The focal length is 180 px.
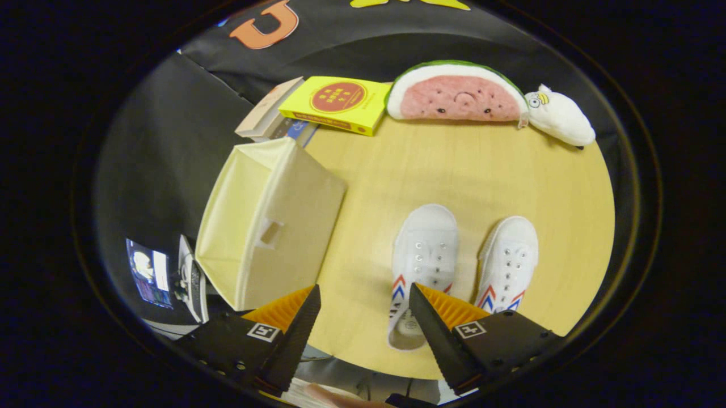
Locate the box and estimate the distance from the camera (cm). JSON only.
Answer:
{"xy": [266, 226], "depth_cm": 20.2}

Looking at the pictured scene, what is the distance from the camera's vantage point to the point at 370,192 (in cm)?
33.8

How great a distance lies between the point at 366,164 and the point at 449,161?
0.536ft

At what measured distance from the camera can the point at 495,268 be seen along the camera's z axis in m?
0.186

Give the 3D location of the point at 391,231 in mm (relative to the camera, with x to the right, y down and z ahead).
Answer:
(37, 43, 297)

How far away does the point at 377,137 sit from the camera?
0.376 meters

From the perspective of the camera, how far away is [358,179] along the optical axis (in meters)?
0.355

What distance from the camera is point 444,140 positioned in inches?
12.68

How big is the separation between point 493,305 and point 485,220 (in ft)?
0.497

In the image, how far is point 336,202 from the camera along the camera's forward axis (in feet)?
1.081

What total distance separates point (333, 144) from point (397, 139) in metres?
0.156

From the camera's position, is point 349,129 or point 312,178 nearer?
point 312,178

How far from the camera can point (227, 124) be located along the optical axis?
2.019ft

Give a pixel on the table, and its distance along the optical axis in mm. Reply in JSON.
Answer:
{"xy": [482, 170], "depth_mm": 275}

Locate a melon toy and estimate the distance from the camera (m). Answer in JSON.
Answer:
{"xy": [456, 93], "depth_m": 0.238}

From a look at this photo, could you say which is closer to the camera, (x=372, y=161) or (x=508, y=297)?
(x=508, y=297)

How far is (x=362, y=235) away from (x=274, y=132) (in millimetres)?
398

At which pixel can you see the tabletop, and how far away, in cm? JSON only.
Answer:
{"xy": [454, 170], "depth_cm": 29.5}

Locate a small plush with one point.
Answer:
[558, 116]

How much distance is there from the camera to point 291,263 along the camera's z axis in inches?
9.96

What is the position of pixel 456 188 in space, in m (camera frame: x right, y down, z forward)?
(0.150, -0.039, 0.282)

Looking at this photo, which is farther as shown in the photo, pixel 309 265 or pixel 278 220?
pixel 309 265
